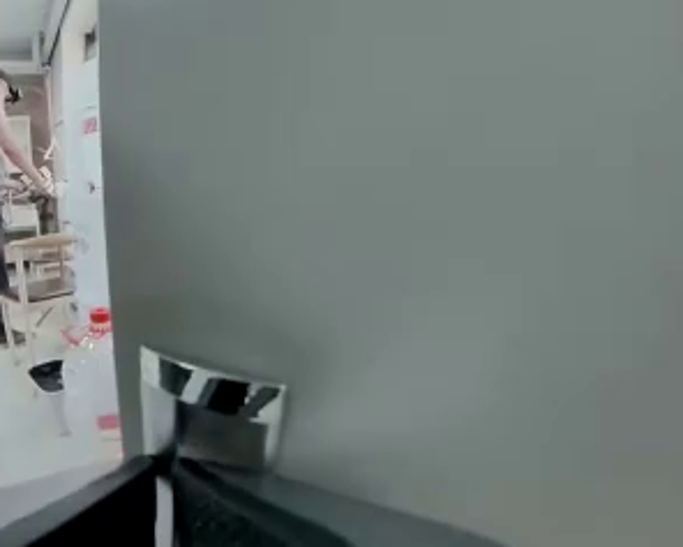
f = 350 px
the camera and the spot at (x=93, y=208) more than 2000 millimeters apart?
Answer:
no
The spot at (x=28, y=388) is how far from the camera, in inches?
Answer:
44.8 inches
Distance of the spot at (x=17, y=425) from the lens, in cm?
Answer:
89.9 centimeters
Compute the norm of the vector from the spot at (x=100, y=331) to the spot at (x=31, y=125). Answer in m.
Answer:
3.889 meters
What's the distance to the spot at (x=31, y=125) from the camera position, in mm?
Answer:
2770 millimeters
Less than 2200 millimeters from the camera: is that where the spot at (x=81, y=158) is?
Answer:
yes
